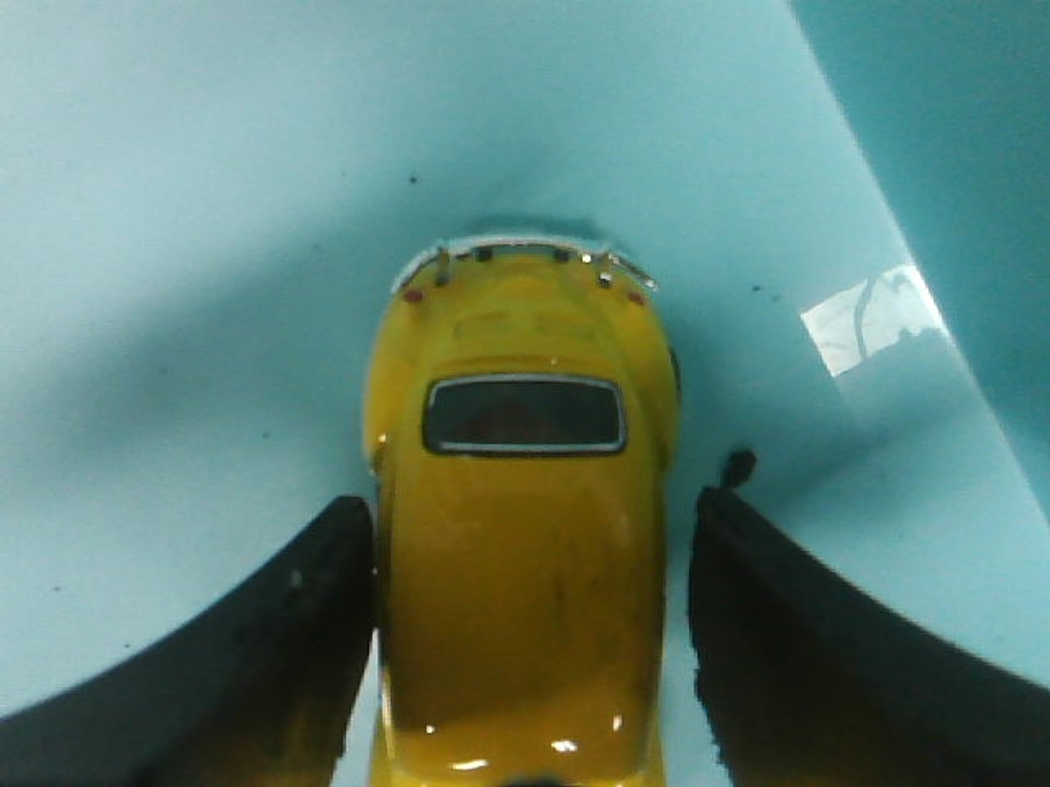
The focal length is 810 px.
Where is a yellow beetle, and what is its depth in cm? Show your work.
Position in the image: (520, 540)
Endpoints: (378, 511), (665, 511)
Apparent span = 665 - 378 = 287 px
Actual span ≈ 3.7 cm
Depth = focal length × actual span / apparent span = 810 × 3.7 / 287 = 10.4 cm
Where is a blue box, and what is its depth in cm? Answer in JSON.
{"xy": [196, 195], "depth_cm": 12.7}
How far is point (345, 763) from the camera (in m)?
0.139
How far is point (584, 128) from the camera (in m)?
0.126
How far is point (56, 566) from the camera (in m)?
0.137
